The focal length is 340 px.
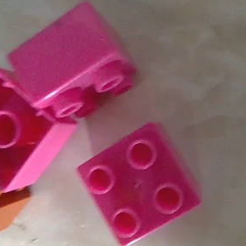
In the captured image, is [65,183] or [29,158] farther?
[65,183]

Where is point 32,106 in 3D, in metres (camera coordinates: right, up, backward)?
(-0.028, 0.005, -0.108)

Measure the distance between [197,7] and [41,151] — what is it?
0.253ft

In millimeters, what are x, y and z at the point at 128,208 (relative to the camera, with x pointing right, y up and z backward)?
(2, -28, -109)

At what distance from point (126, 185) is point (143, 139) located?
1.7 centimetres

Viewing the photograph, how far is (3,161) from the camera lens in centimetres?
12.0

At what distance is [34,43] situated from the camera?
108 millimetres

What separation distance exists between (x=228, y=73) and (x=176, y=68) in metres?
0.02

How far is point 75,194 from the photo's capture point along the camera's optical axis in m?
0.14

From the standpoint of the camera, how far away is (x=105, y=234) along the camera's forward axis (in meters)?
0.13

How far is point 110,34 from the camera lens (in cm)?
10.7

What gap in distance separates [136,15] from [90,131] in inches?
1.90

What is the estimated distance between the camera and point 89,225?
13.5 cm

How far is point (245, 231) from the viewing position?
12.0 centimetres

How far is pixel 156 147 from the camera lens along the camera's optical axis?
0.11 meters

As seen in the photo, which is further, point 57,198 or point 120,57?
point 57,198

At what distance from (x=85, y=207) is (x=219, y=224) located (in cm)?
5.3

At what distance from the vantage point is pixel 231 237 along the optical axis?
121 mm

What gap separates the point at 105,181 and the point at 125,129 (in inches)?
1.08

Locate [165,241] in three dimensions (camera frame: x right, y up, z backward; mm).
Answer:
(17, -46, -127)

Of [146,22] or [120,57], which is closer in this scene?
[120,57]
